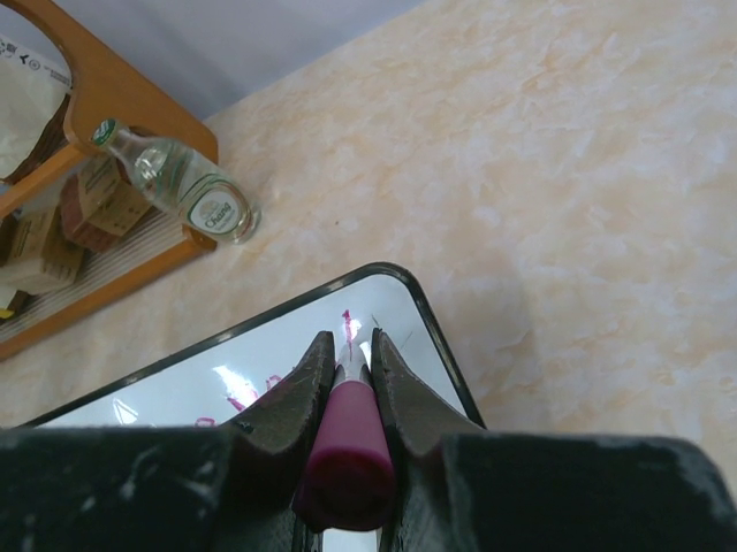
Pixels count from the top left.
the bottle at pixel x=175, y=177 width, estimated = 6.3 cm.
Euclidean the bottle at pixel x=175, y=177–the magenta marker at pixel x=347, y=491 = 39.2 cm.
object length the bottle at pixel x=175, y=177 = 16.5 cm.
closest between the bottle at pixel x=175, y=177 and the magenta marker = The magenta marker.
